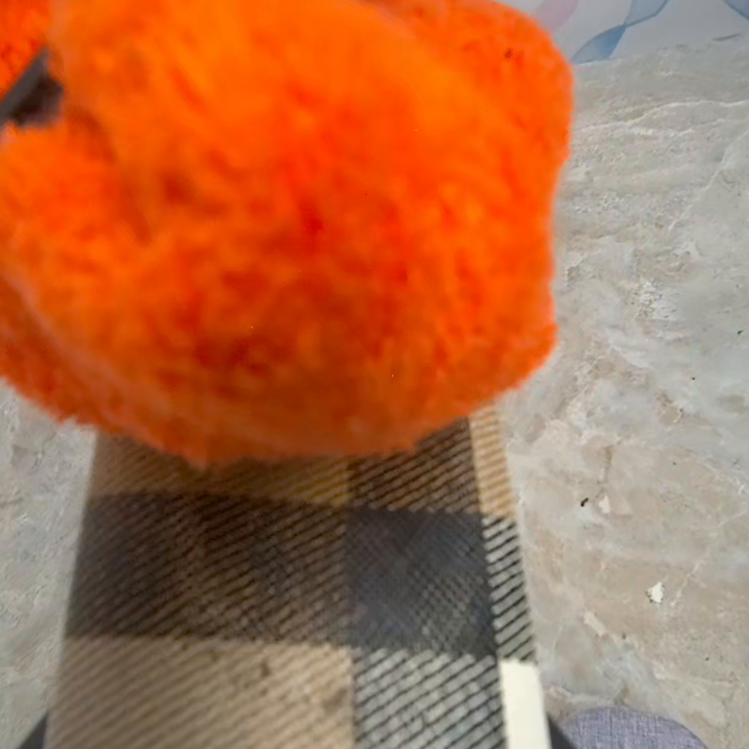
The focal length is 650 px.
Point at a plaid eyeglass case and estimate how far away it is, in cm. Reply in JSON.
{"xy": [291, 650], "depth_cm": 7.2}
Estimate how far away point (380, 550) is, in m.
0.08
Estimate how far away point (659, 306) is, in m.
0.37
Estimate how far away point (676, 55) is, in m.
0.47
